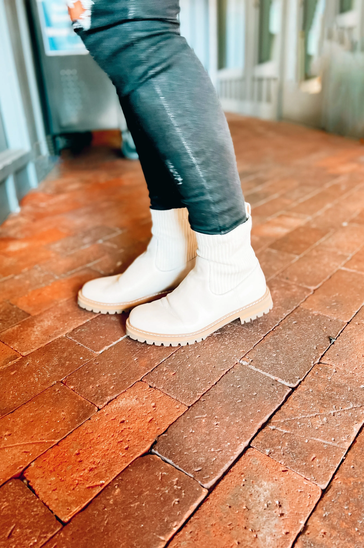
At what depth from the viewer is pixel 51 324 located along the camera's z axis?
1.13m

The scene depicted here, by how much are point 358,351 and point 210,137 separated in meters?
0.62

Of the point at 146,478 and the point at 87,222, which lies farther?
the point at 87,222

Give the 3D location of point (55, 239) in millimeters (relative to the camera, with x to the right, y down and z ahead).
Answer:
(-564, -156, 1761)

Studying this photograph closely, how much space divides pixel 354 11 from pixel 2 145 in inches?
139

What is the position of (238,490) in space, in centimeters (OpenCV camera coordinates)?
(9, 36, 66)

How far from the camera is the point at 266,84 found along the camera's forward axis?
19.0ft

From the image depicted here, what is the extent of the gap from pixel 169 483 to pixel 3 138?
6.97 feet

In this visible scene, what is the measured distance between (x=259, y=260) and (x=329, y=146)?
2575mm

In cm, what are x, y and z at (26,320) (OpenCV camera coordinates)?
(-46, 14, 116)

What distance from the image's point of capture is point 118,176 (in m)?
2.75

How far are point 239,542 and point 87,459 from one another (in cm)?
30

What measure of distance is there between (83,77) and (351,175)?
2.08 metres

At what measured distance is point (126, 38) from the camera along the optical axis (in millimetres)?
699

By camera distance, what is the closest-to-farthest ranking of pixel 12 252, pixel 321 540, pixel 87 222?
1. pixel 321 540
2. pixel 12 252
3. pixel 87 222

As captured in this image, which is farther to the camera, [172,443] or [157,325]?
[157,325]

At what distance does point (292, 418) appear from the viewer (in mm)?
784

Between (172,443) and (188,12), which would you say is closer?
(172,443)

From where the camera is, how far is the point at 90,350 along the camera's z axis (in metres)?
1.00

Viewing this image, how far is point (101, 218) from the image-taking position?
78.2 inches

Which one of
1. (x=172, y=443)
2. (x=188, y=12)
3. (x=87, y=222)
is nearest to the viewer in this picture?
(x=172, y=443)

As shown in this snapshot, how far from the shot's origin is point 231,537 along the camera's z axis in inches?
23.4

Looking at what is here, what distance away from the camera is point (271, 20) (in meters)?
5.41
